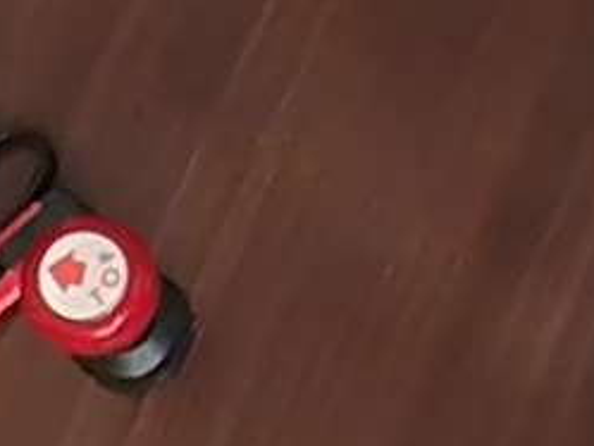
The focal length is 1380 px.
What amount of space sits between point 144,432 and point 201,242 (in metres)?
0.061

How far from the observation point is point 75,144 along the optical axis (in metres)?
0.440

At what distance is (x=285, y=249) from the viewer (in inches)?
16.89

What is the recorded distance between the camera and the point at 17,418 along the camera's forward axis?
1.360 ft

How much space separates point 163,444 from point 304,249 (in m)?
0.073

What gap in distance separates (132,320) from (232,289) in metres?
0.070

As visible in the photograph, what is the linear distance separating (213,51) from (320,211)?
6.8 centimetres

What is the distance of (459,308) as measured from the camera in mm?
428

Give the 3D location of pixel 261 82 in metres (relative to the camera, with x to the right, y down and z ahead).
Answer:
(-0.012, -0.046, 0.452)

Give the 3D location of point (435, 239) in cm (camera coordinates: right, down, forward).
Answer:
(4.3, 0.5, 43.2)

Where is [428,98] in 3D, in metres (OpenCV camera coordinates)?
(0.042, -0.040, 0.450)

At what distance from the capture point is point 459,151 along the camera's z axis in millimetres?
444

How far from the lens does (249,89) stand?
450 millimetres

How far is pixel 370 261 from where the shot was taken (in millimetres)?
429

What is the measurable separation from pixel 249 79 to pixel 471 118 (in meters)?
0.073

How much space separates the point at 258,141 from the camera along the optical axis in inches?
17.37

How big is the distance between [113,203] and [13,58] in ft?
0.208

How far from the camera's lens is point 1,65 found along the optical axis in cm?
45.1
